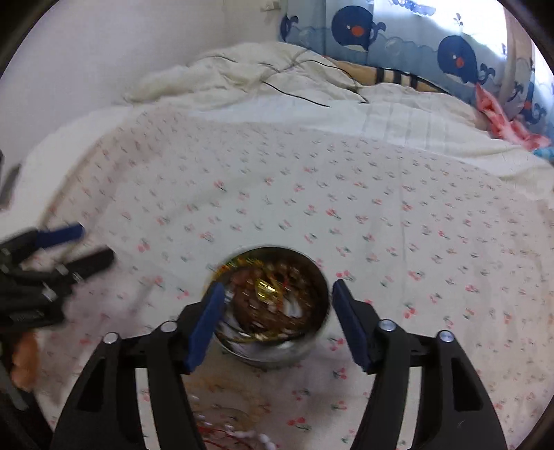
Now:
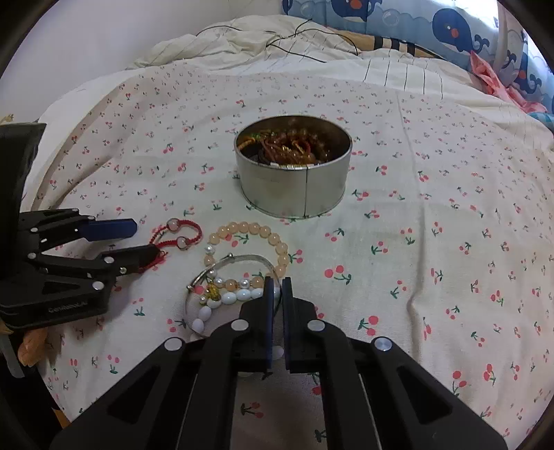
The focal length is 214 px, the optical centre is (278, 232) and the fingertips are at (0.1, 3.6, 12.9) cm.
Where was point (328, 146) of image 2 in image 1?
[309, 283]
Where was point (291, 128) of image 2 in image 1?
[268, 261]
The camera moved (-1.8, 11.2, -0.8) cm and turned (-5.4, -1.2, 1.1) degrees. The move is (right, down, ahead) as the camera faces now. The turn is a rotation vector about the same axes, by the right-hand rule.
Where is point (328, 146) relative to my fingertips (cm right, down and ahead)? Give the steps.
In image 1: (309, 283)
Lens distortion: too large to triangulate
Depth ≈ 19.0 cm
Right of the camera ≈ 4.8 cm
Down from the camera ≈ -8.3 cm
Offset = (right, down, depth) - fingertips = (4.8, -8.3, 19.0) - (0.1, 3.6, 12.9) = (4.7, -11.9, 6.1) cm
Between the fingers? no
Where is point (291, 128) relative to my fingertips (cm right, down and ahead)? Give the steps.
In image 1: (268, 261)
Lens distortion: too large to triangulate
Depth ≈ 19.7 cm
Right of the camera ≈ 1.3 cm
Down from the camera ≈ -10.5 cm
Offset = (right, down, depth) - fingertips = (1.3, -10.5, 19.7) - (0.1, 3.6, 12.9) = (1.2, -14.1, 6.8) cm
Between the fingers? no
